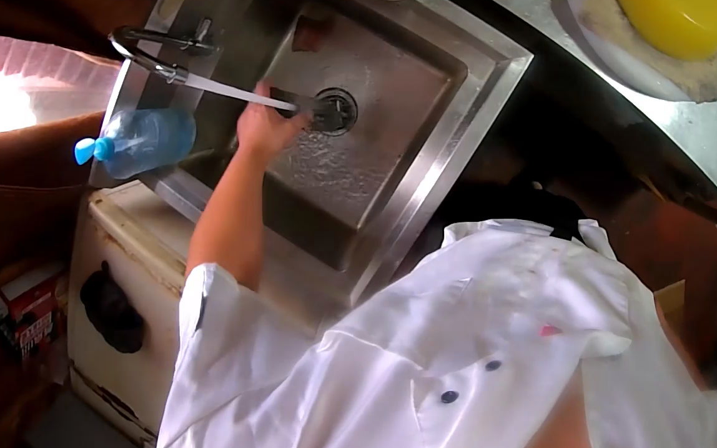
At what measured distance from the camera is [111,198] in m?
0.694

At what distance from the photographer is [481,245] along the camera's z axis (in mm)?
429

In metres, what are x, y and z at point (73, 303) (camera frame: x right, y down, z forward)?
(-0.673, 0.201, 0.701)

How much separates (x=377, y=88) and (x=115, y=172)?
1.988 ft

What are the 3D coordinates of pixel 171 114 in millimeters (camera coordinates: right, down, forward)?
(-353, -193, 630)

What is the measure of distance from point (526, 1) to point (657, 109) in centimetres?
33.5

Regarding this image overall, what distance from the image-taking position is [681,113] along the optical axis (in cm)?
54.3

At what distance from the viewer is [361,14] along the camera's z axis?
0.799 metres

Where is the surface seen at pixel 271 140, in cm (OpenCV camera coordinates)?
(-13.9, -13.1, 58.9)

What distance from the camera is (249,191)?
52.7 centimetres

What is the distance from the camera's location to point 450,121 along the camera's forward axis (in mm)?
625

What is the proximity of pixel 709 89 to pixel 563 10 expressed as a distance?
0.335 m

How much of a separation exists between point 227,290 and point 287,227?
2.063 ft

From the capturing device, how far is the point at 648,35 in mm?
441

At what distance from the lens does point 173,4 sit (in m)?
0.502

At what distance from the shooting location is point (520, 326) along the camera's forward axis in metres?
0.305

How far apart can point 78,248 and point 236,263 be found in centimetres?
49.7
